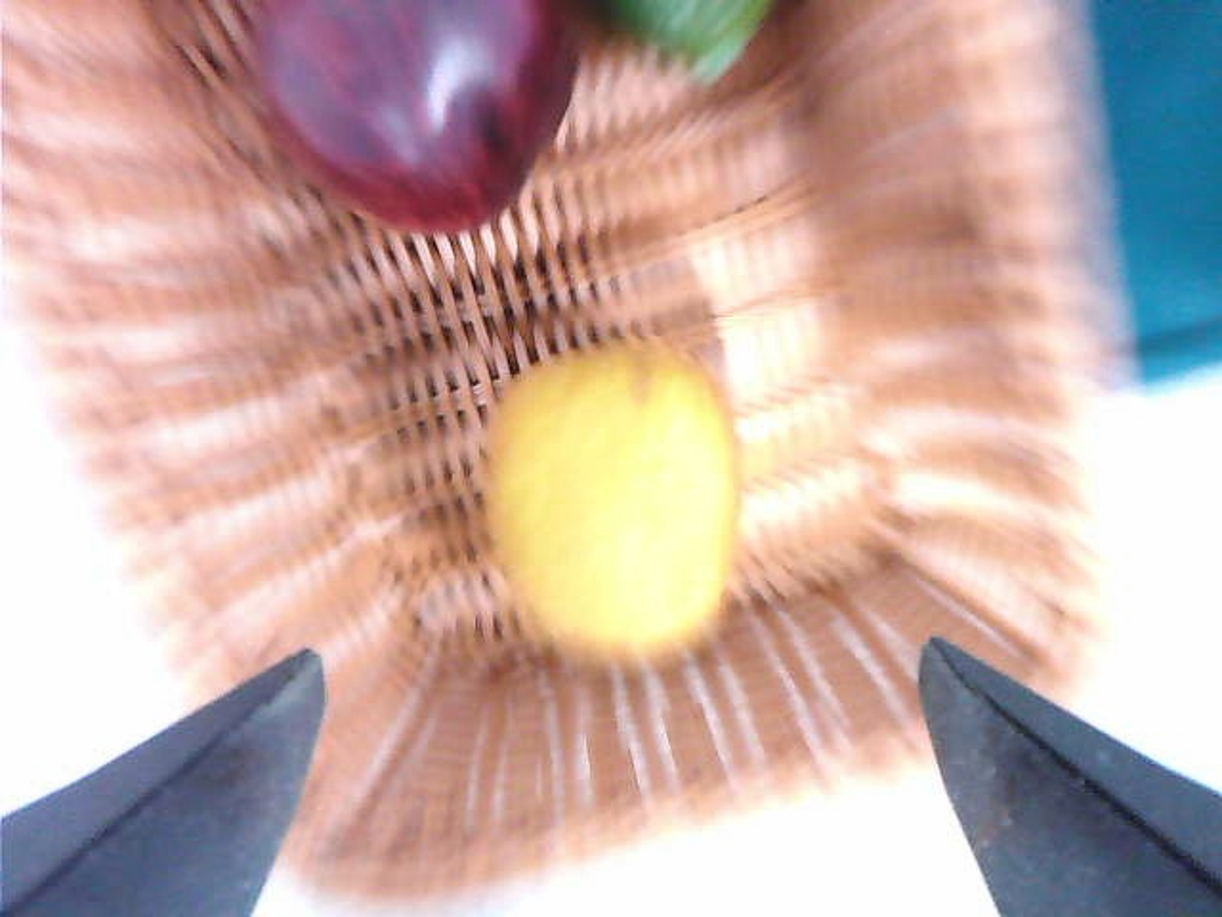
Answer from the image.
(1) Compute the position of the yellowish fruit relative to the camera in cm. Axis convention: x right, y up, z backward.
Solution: -0.3, -0.8, -17.8
